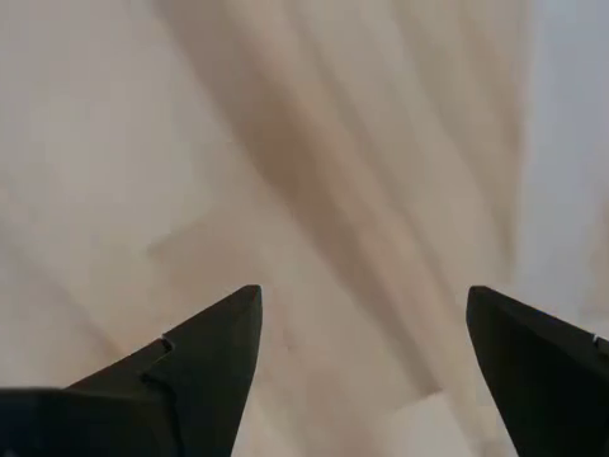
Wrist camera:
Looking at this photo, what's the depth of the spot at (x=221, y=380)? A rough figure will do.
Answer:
3 inches
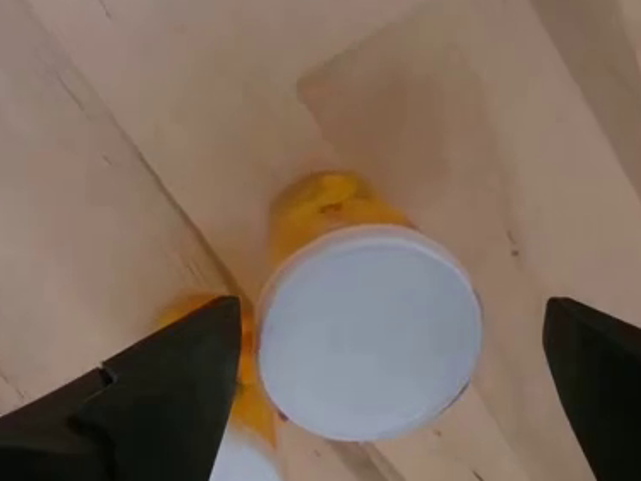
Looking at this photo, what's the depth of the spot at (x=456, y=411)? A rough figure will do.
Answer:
8 inches
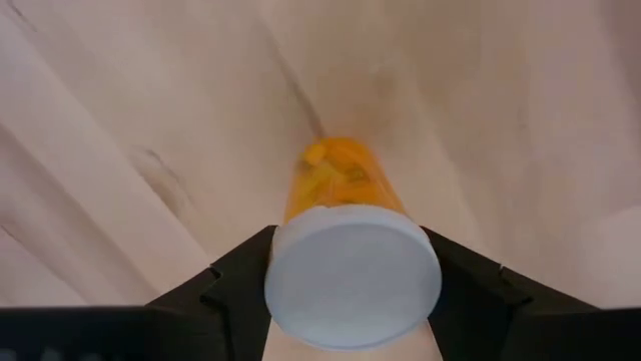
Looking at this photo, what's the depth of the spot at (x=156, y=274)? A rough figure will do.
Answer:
8 inches
